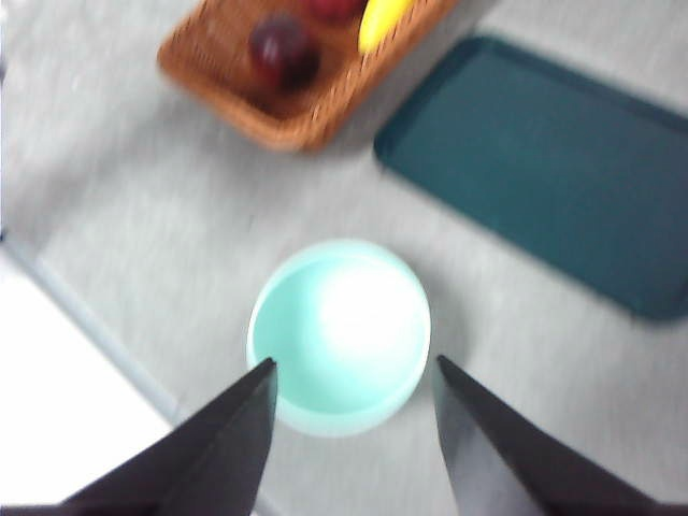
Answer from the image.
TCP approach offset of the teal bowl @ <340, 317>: 0.226 metres
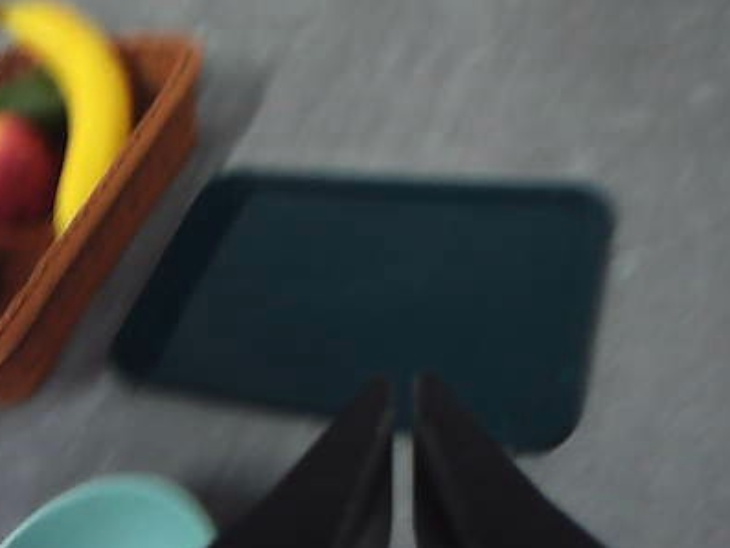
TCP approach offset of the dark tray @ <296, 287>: 0.321 metres
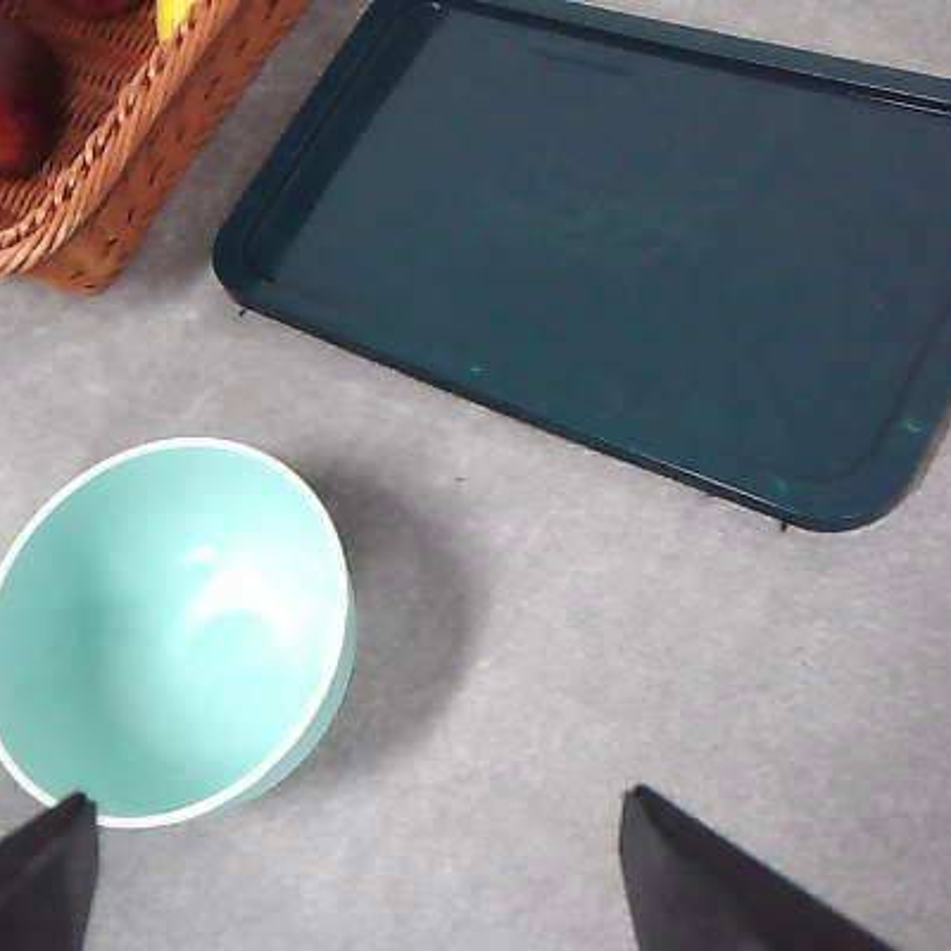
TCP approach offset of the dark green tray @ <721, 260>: 0.269 metres
